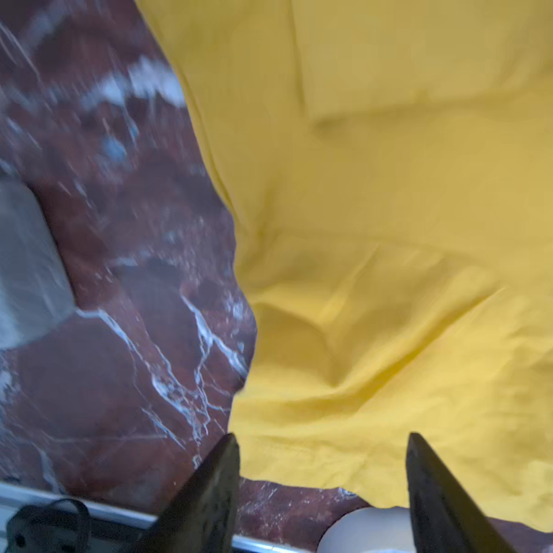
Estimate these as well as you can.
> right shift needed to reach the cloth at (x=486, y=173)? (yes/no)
Yes
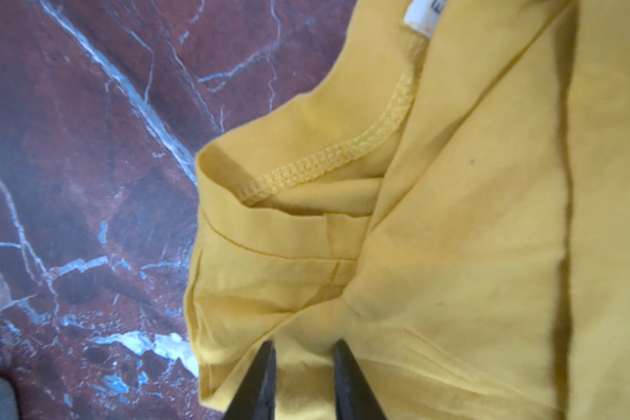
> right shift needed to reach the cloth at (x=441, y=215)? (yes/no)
Yes
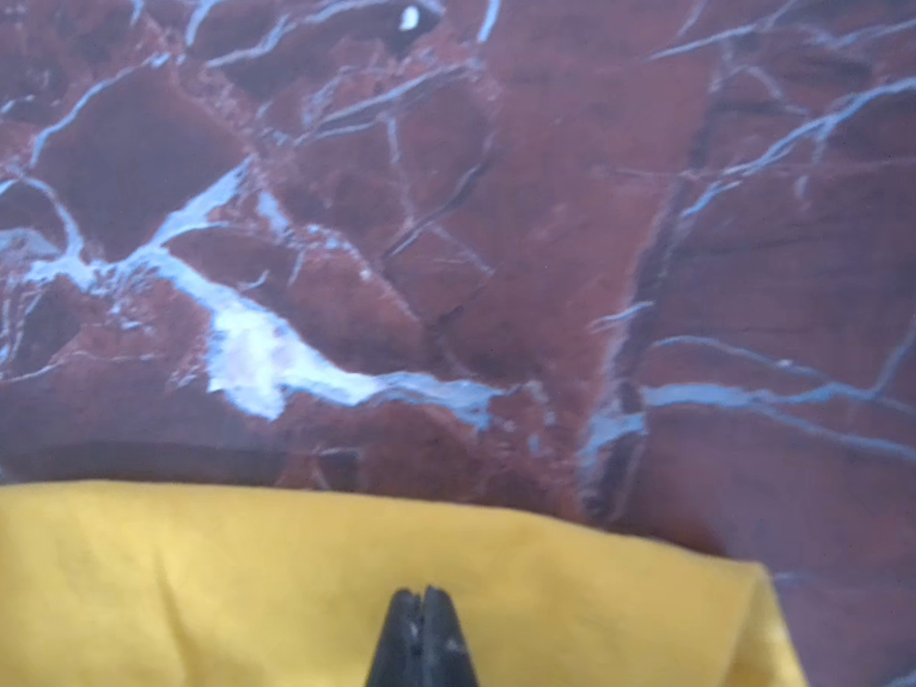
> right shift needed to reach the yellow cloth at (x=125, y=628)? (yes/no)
No
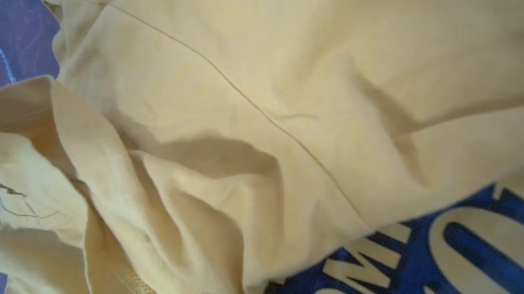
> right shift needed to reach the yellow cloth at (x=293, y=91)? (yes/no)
Yes
